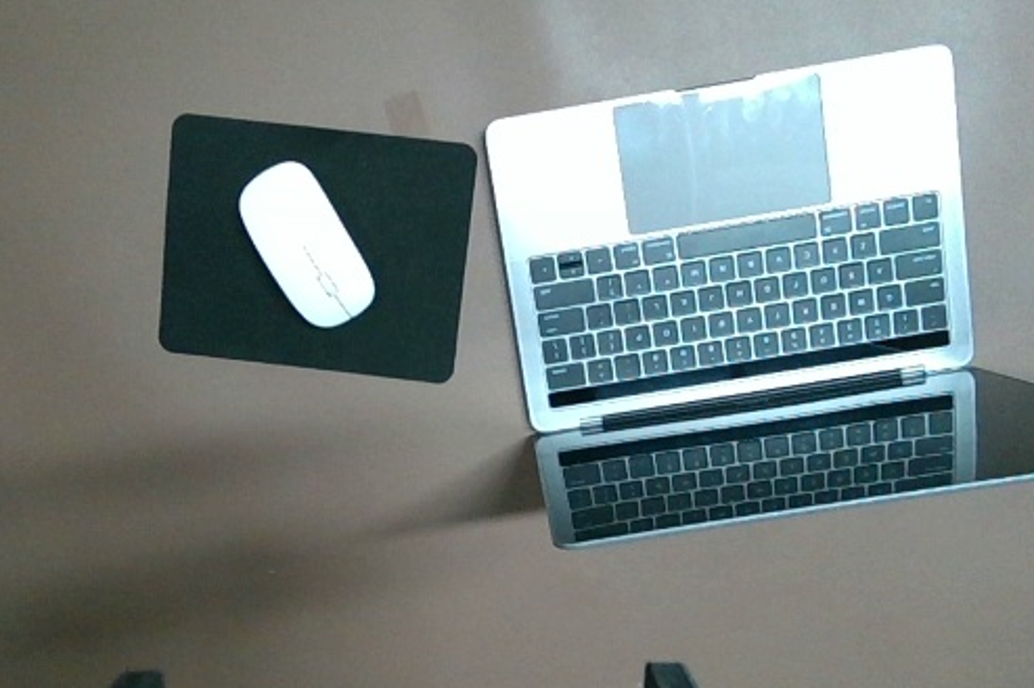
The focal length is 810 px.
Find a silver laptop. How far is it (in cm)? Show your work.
Position in the image: (727, 245)
Opposite edges: (508, 284), (962, 208)
Apparent size = sqrt((962 - 508)**2 + (284 - 208)**2) = 460 px
Physical size ~ 30.0 cm
Distance = focal length * physical size / apparent size = 810 * 30.0 / 460 = 52.8 cm
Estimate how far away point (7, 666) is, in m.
0.604
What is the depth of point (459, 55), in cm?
52.8
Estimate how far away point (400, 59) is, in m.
0.529
